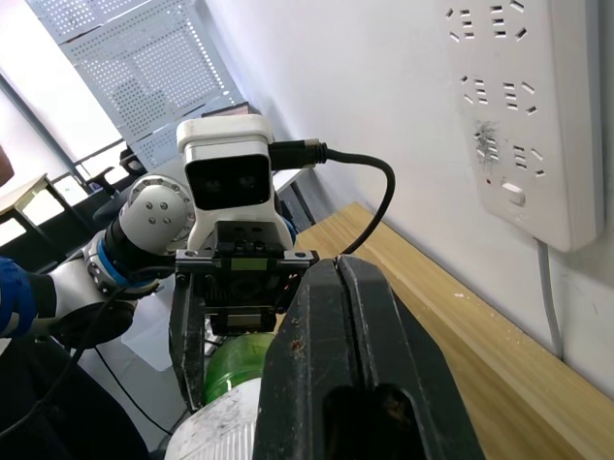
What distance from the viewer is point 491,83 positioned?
9.06 inches

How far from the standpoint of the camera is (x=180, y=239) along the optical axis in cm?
30.9

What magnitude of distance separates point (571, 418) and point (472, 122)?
0.298 meters

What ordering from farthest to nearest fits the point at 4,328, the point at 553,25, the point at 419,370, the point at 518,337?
the point at 518,337
the point at 4,328
the point at 553,25
the point at 419,370

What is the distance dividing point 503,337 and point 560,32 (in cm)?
36.2

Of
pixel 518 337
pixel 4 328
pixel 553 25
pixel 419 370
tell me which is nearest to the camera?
pixel 419 370

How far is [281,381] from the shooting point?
63 millimetres

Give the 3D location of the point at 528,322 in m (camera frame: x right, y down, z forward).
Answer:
(0.250, 0.105, 0.421)

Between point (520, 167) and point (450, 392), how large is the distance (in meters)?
0.226

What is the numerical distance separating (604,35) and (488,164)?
0.107 metres

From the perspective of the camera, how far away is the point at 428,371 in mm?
63

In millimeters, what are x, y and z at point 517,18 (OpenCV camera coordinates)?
(107, -107, 188)

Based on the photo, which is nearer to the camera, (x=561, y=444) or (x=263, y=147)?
(x=263, y=147)

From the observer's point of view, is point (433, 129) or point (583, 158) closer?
point (583, 158)

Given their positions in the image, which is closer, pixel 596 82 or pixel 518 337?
pixel 596 82

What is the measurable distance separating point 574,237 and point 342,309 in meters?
0.229

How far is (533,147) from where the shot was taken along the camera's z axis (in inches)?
8.80

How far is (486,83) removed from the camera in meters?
0.235

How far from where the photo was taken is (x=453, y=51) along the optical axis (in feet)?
0.813

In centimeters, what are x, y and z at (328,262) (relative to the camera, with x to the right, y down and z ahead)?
(0.5, 0.8, 9.1)

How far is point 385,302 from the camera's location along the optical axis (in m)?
0.073

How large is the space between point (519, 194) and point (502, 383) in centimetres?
24.6

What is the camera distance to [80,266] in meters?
0.342
